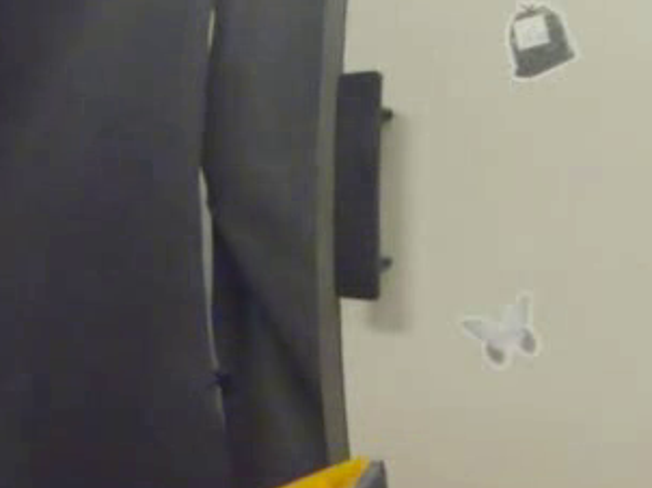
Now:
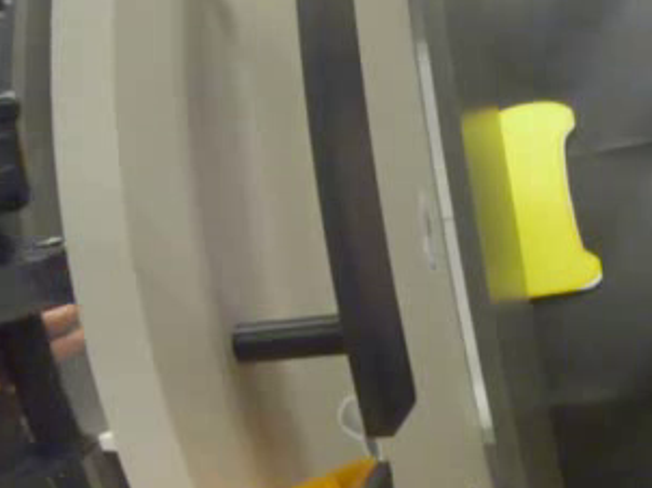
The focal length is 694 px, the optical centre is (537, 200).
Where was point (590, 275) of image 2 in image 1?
out of view
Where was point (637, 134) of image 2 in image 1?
out of view
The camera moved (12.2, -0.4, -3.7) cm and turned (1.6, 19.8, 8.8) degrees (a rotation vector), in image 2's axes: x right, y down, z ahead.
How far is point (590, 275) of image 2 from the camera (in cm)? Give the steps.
Same point in image 1: out of view, so can't triangulate
Estimated depth ≈ 81.3 cm
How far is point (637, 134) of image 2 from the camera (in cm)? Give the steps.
Same point in image 1: out of view, so can't triangulate
Estimated depth ≈ 83.1 cm
